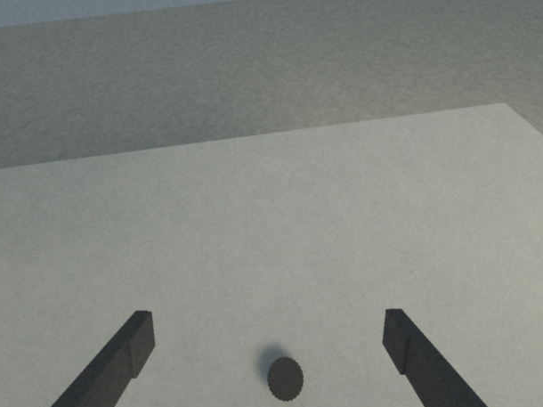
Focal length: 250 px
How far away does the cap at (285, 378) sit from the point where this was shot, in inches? Around 10.2 in.
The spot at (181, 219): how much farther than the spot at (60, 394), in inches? Around 4.7 in.
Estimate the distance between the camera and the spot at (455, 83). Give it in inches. Around 80.8 in.
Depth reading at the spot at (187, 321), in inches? Around 12.1 in.
